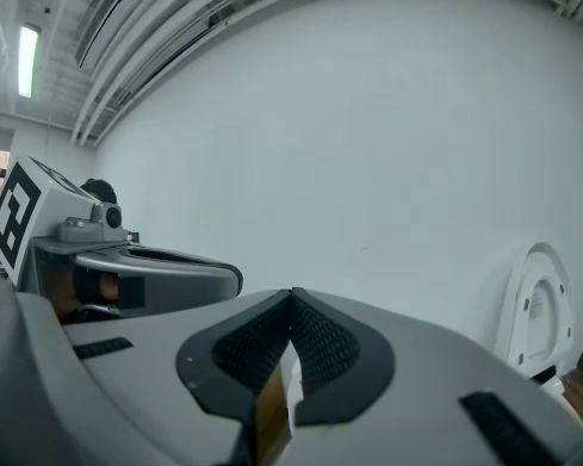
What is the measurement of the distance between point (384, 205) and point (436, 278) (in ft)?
1.112

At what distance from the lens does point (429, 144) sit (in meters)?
0.511

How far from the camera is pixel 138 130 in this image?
1.224m

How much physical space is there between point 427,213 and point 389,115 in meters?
0.405

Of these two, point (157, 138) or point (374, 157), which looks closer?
point (374, 157)

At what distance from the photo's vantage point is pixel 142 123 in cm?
120.0

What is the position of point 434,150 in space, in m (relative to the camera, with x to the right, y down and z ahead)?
(0.529, -0.282, 0.507)

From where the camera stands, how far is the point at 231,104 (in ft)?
2.632

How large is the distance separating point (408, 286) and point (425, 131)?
58.4 centimetres

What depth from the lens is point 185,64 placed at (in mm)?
955

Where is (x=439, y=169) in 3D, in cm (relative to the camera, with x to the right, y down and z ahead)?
(53.8, -20.9, 51.2)

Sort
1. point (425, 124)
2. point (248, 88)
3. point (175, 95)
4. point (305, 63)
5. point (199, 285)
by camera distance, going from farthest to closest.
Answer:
point (175, 95)
point (248, 88)
point (305, 63)
point (425, 124)
point (199, 285)

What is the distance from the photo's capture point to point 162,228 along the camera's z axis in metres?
1.097

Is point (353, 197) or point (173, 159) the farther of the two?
point (173, 159)

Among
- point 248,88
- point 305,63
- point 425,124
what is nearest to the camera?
point 425,124

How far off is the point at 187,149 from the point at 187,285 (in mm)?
1155

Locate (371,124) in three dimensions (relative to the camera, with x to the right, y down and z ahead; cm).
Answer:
(31.2, -41.0, 57.8)

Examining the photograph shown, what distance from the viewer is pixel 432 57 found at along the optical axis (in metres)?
0.424

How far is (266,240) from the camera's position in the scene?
79.1 centimetres

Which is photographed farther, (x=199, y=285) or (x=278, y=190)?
(x=278, y=190)

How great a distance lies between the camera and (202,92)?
88.6 centimetres

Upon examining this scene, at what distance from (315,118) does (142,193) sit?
1422 millimetres

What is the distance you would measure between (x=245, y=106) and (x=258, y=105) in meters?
0.084
